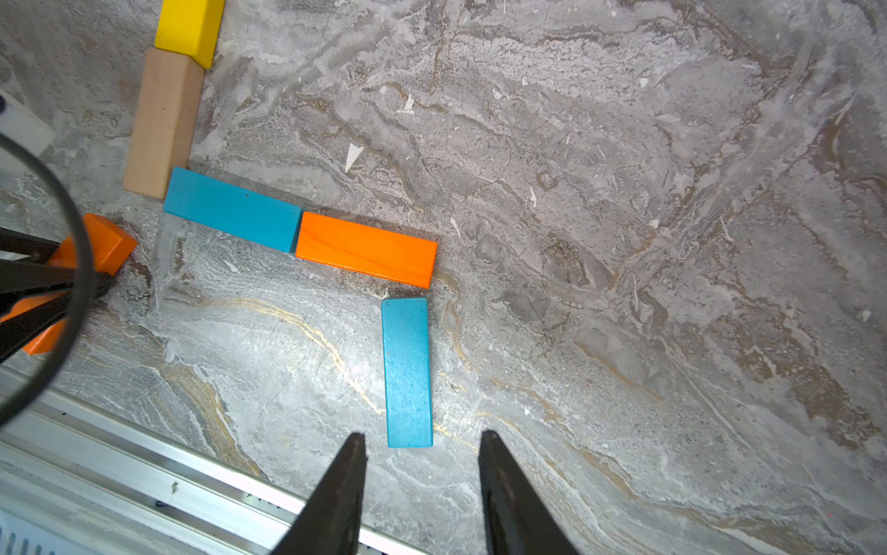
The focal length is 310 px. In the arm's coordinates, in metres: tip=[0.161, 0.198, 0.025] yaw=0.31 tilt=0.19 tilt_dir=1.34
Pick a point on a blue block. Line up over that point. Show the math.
Blue block: pixel (241, 212)
Going straight down, the gripper lands at: (412, 309)
Gap right in the image ≈ -0.113 m
Gap up in the image ≈ 0.049 m
Image right, in the arm's axes = (cos(yaw), sin(yaw)) = (cos(0.31), sin(0.31)) = (0.952, 0.305)
Image up, in the arm's axes = (-sin(yaw), cos(yaw)) = (-0.305, 0.952)
Move = gap right × image right + gap up × image up = -0.113 × (0.952, 0.305) + 0.049 × (-0.305, 0.952) = (-0.123, 0.012) m
New position = tip + move = (0.161, 0.198) + (-0.123, 0.012) = (0.038, 0.210) m
Distance to move = √((-0.123)² + 0.012²) = 0.124 m
Lined up to begin with (within 0.02 m)? 0.124 ≥ 0.02, so no
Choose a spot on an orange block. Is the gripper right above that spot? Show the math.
Orange block: pixel (395, 257)
Going straight down, the gripper lands at: (412, 309)
Gap right in the image ≈ -0.009 m
Gap up in the image ≈ 0.026 m
Image right, in the arm's axes = (cos(yaw), sin(yaw)) = (cos(0.31), sin(0.31)) = (0.952, 0.305)
Image up, in the arm's axes = (-sin(yaw), cos(yaw)) = (-0.305, 0.952)
Move = gap right × image right + gap up × image up = -0.009 × (0.952, 0.305) + 0.026 × (-0.305, 0.952) = (-0.016, 0.022) m
New position = tip + move = (0.161, 0.198) + (-0.016, 0.022) = (0.145, 0.220) m
Distance to move = √((-0.016)² + 0.022²) = 0.027 m
Lined up (within 0.02 m)? 0.027 ≥ 0.02, so no
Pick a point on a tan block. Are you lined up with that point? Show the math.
Tan block: pixel (173, 74)
Going straight down, the gripper lands at: (412, 309)
Gap right in the image ≈ -0.156 m
Gap up in the image ≈ 0.133 m
Image right, in the arm's axes = (cos(yaw), sin(yaw)) = (cos(0.31), sin(0.31)) = (0.952, 0.305)
Image up, in the arm's axes = (-sin(yaw), cos(yaw)) = (-0.305, 0.952)
Move = gap right × image right + gap up × image up = -0.156 × (0.952, 0.305) + 0.133 × (-0.305, 0.952) = (-0.189, 0.079) m
New position = tip + move = (0.161, 0.198) + (-0.189, 0.079) = (-0.028, 0.277) m
Distance to move = √((-0.189)² + 0.079²) = 0.205 m
Lined up (within 0.02 m)? 0.205 ≥ 0.02, so no
